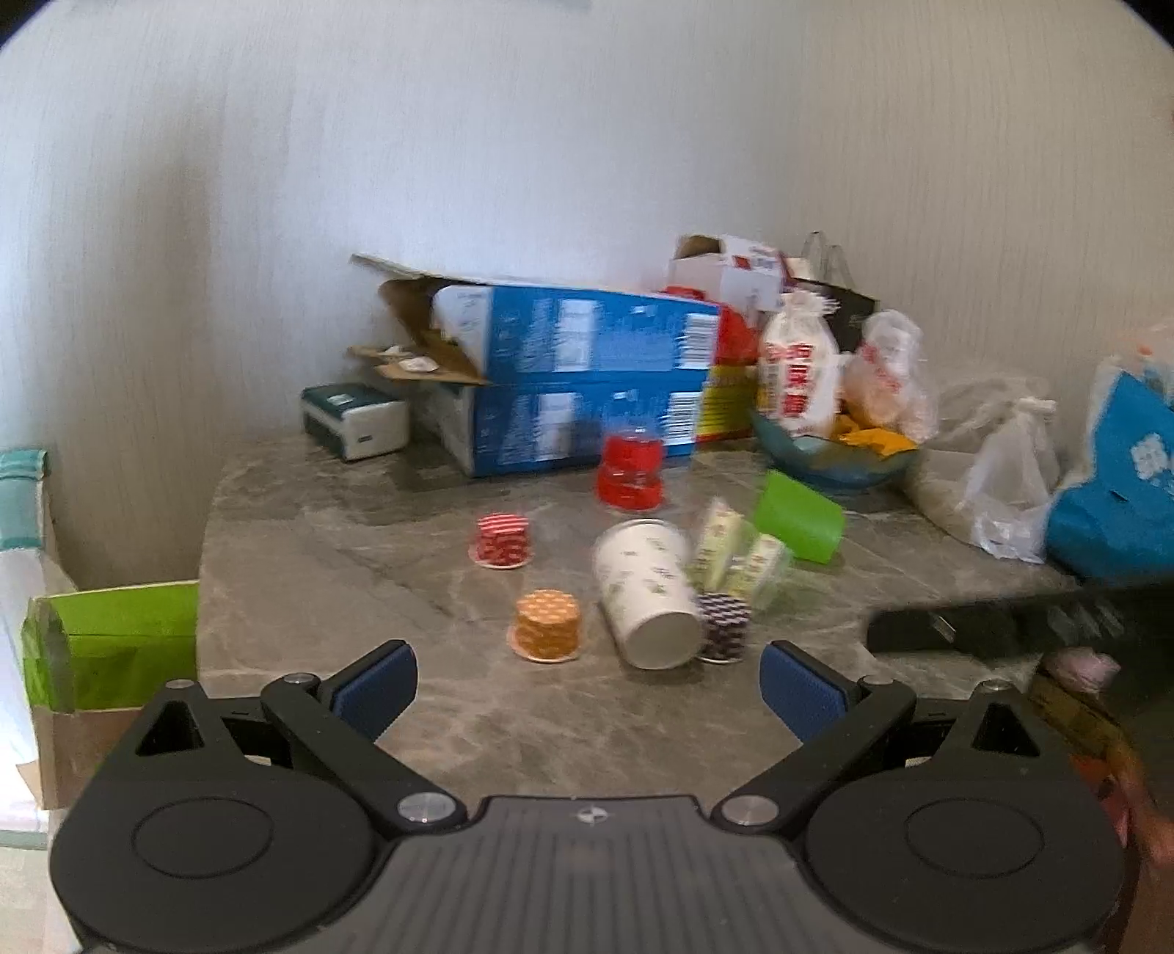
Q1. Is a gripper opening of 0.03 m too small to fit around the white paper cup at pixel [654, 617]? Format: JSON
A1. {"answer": true}

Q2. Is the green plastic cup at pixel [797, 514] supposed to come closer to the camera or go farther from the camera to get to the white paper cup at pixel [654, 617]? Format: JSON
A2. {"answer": "closer"}

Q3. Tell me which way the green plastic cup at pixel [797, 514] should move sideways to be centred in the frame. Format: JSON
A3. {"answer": "left"}

